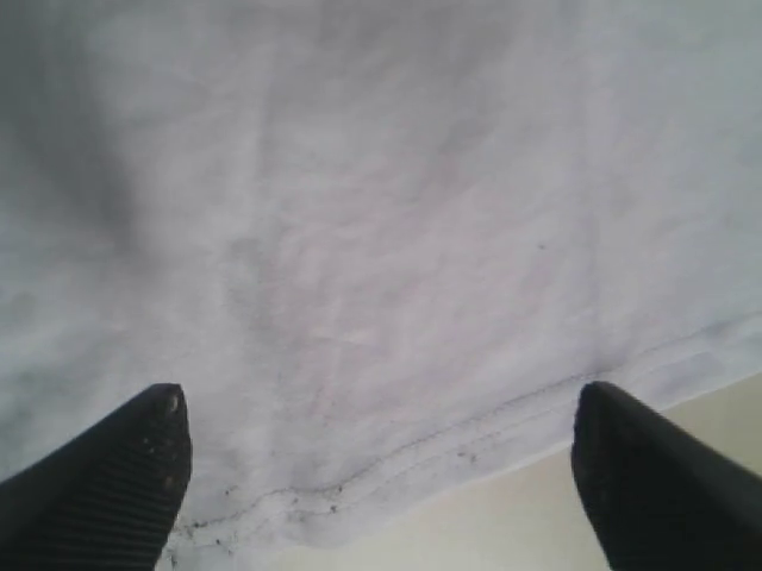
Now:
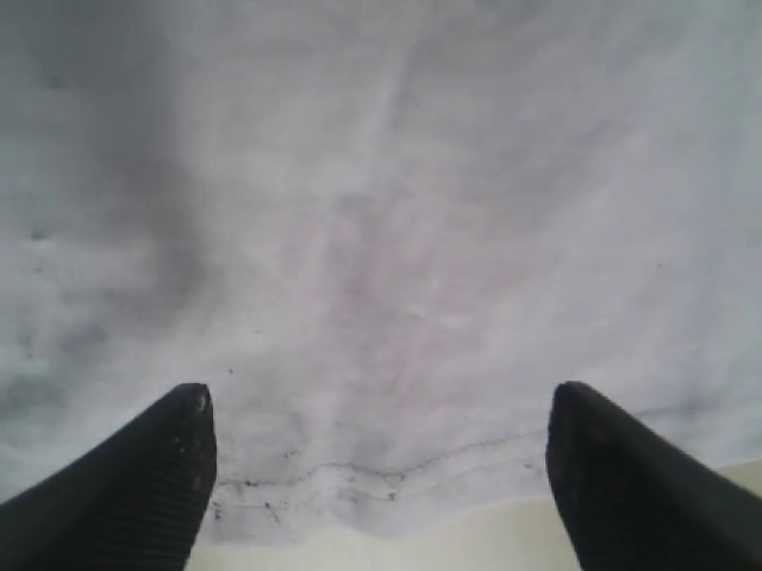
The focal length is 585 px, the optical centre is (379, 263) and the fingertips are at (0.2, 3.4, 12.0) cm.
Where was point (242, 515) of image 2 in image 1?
[196, 556]
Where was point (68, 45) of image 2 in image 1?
out of view
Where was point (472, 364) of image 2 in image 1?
[386, 372]
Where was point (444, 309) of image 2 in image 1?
[349, 327]
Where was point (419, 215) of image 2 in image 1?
[307, 246]
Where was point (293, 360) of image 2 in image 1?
[217, 403]
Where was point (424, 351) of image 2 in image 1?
[339, 369]
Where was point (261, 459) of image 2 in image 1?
[204, 501]
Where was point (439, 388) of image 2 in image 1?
[361, 400]
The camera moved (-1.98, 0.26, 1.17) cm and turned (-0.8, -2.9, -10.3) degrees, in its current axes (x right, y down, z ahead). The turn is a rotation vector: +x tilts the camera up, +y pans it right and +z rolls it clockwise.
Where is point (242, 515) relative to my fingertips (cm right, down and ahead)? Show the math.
In image 1: (196, 556)
Lens distortion: small
Without the rotation = (196, 556) rotated by (0.8, 2.9, 10.3) degrees = (182, 507)
Disparity in x = 182 − 242 = -60 px
Pixels from centre = 182 − 379 = -197 px
Depth = (focal length × move right − pixels from centre × move ahead) ÷ disparity = (585 × (-1.98) − (-197) × 1.17) ÷ (-60) = (-1158.3 − (-230.49)) ÷ (-60) = -927.81 ÷ (-60) = 15.5 cm
Right of the camera = (x − centre x) × depth ÷ focal length = (242 − 379) × 15.5 ÷ 585 = -3.6 cm
Down from the camera = (y − centre y) × depth ÷ focal length = (515 − 263) × 15.5 ÷ 585 = 6.7 cm
From the fingertips = (right, down, depth) − fingertips = (-3.6, 6.7, 15.5) − (0.2, 3.4, 12.0) = (-3.8, 3.3, 3.5) cm
If I closed now, would that point be between the fingertips? no
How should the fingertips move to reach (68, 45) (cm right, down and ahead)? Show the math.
In image 1: out of view, so can't triangulate
Depth ≈ 12.2 cm
Right of the camera = (x − centre x) × depth ÷ focal length = (68 − 379) × 12.2 ÷ 585 = -6.5 cm
Down from the camera = (y − centre y) × depth ÷ focal length = (45 − 263) × 12.2 ÷ 585 = -4.5 cm
From the fingertips = (right, down, depth) − fingertips = (-6.5, -4.5, 12.2) − (0.2, 3.4, 12.0) = (-6.7, -7.9, 0.2) cm
If I closed now, would that point be between the fingertips? no
